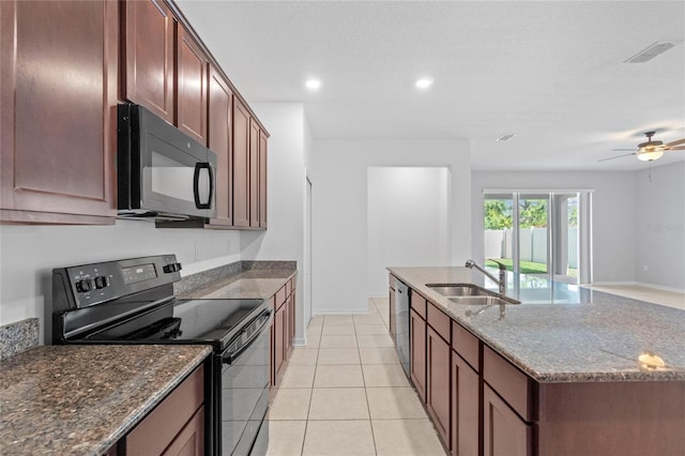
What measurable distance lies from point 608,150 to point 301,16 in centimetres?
622

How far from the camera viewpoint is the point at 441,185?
670cm

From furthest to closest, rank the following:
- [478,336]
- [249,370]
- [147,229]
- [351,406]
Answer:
[351,406] > [147,229] > [249,370] > [478,336]

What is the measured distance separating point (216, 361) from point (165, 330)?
0.32 m

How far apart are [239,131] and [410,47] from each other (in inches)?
59.1

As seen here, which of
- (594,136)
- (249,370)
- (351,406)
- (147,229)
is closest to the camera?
(249,370)

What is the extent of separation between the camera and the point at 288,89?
352cm

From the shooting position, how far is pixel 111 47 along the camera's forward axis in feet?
3.86

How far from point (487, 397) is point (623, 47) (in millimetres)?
2969

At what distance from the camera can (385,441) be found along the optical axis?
2111 mm

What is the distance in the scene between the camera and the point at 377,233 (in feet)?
22.4

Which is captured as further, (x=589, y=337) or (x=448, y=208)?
(x=448, y=208)

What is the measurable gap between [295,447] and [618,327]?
181 cm

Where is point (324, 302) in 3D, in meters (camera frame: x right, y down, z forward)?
(-0.27, 1.15, 5.30)

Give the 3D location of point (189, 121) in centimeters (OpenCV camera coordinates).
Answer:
(-81, -57, 182)

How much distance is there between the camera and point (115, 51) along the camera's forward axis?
1.20 meters

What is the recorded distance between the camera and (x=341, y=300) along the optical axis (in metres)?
5.31

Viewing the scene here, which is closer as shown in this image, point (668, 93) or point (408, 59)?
point (408, 59)

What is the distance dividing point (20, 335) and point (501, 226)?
847cm

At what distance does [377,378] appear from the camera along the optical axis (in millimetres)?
2998

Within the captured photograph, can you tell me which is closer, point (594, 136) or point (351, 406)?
point (351, 406)

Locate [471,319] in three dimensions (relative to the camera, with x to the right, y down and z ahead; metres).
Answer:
(0.59, 0.42, 1.55)

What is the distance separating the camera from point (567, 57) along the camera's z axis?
284cm
